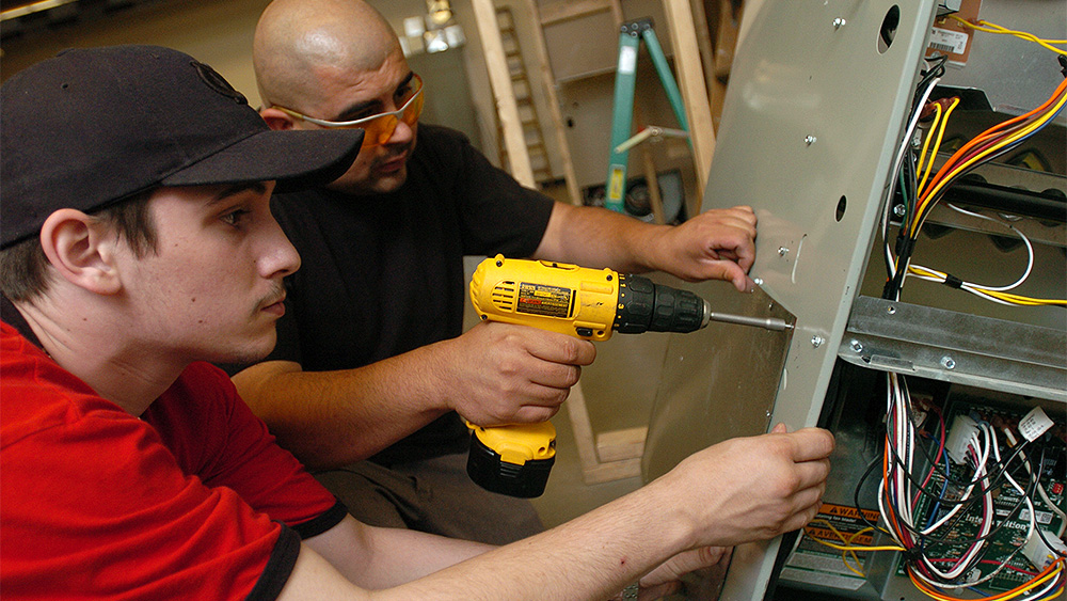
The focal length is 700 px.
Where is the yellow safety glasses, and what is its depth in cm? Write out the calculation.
Location: (378, 121)
Edges: (275, 108), (421, 109)
Span in the image = sqrt((421 - 275)^2 + (109 - 108)^2) = 146 px
True span: about 15.3 cm
Distance from the camera = focal length * true span / span in the image = 700 * 15.3 / 146 = 73.4 cm
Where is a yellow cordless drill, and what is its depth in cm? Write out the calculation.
Location: (579, 319)
Edges: (467, 473), (631, 274)
Span in the image = sqrt((631 - 467)^2 + (473 - 274)^2) = 258 px
True span: about 20.4 cm
Distance from the camera = focal length * true span / span in the image = 700 * 20.4 / 258 = 55.3 cm
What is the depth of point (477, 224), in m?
0.897
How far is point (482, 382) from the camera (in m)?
0.590
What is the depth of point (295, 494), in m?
0.598
